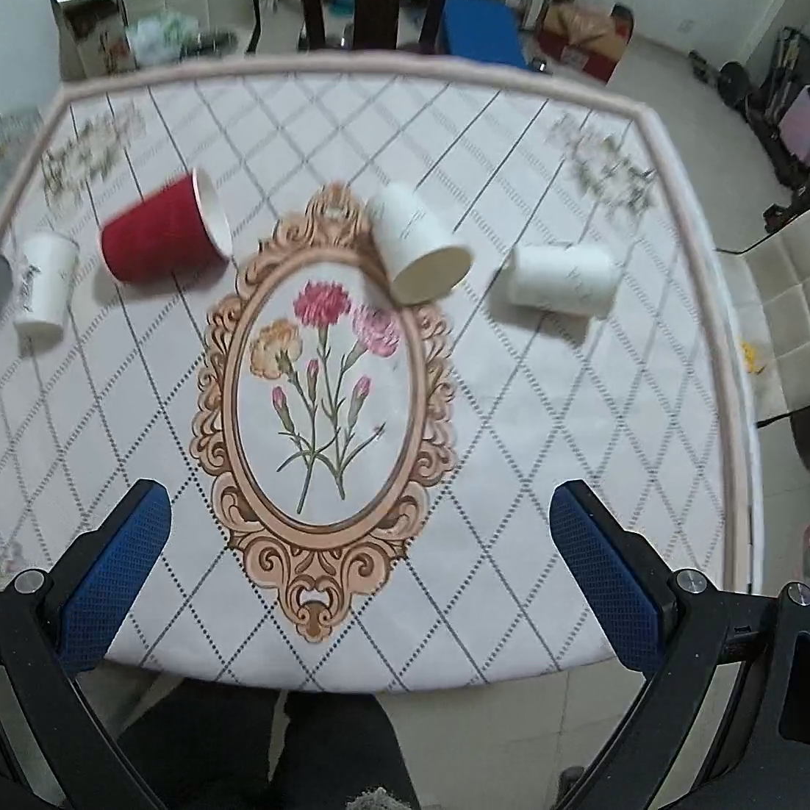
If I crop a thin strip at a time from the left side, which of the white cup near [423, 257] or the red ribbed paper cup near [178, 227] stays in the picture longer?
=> the white cup
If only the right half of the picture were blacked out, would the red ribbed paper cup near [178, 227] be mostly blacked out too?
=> no
